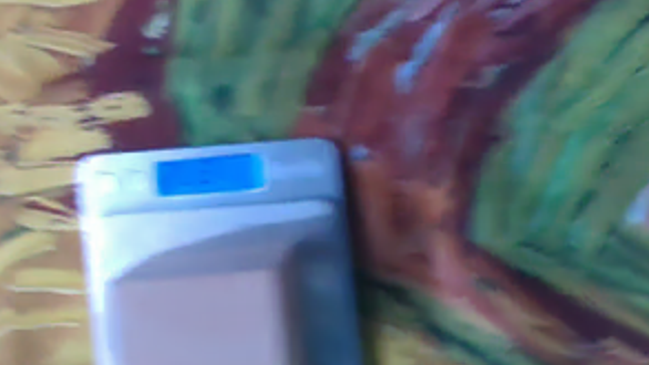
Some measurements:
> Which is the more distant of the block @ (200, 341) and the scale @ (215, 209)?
scale
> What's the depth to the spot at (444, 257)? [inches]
16.1
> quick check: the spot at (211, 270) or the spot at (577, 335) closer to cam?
spot at (211, 270)
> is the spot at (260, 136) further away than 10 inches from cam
Yes
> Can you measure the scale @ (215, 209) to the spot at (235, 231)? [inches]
0.5
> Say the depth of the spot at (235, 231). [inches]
15.9
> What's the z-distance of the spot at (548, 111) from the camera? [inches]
15.7
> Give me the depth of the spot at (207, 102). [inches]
16.2
